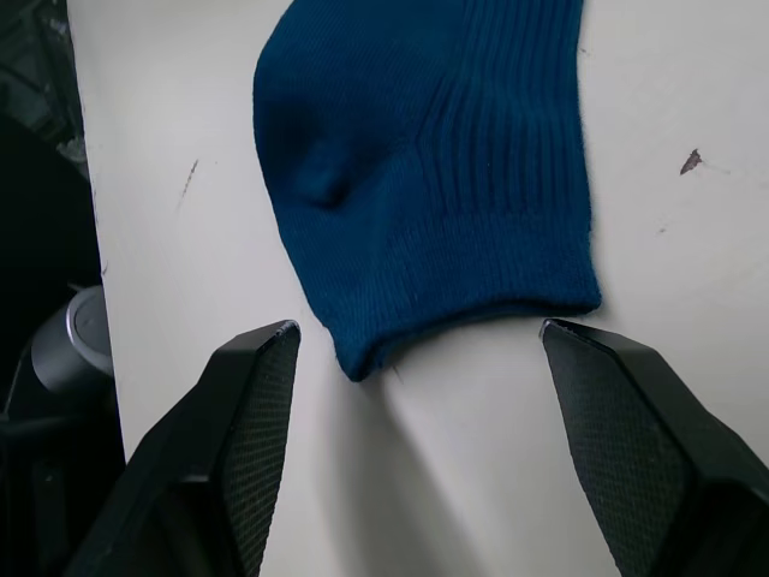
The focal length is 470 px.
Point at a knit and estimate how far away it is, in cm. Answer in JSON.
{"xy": [417, 129], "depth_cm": 11.8}
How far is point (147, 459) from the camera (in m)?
0.060
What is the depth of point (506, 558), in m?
0.093
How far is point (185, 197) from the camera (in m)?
0.173
